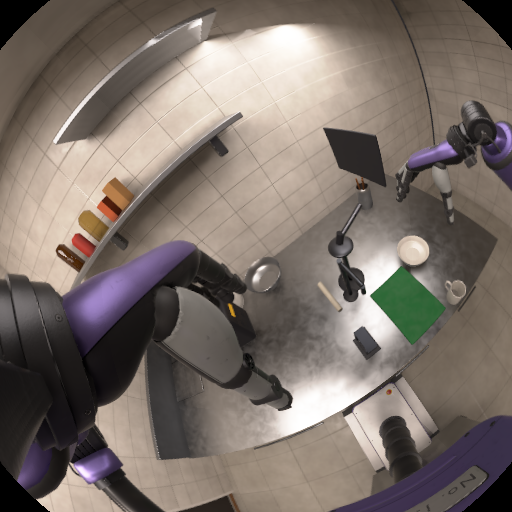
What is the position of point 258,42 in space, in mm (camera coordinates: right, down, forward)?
(14, -1203, 646)

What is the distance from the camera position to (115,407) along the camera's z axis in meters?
1.019

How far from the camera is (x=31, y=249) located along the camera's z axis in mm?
771

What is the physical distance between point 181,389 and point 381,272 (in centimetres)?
156.5

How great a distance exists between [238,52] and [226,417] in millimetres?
2096

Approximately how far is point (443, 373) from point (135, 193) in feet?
8.593

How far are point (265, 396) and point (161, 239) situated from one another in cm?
121.9

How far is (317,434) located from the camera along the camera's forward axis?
1188 millimetres

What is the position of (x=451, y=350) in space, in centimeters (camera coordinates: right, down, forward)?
(166.9, 80.7, 95.3)

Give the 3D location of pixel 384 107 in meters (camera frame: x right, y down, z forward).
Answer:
(1.080, -1.248, 1.080)

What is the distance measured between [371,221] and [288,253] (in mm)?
643

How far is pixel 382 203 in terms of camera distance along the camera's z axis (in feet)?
3.933

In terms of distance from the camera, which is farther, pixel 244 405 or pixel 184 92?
pixel 244 405

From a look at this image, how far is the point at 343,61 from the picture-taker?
79.8cm

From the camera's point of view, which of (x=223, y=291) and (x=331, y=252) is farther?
(x=331, y=252)

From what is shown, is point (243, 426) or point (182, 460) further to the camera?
point (182, 460)

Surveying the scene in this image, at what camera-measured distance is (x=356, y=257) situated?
1104 mm

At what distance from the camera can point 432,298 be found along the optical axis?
2.263 ft

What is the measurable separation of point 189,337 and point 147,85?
118.3 centimetres

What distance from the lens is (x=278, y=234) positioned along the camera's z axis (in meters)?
1.484

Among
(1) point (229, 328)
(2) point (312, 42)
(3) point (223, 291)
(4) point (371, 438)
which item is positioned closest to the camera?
(1) point (229, 328)

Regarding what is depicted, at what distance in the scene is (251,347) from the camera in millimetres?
1138

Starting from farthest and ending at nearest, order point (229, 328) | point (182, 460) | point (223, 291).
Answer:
point (182, 460) > point (223, 291) > point (229, 328)
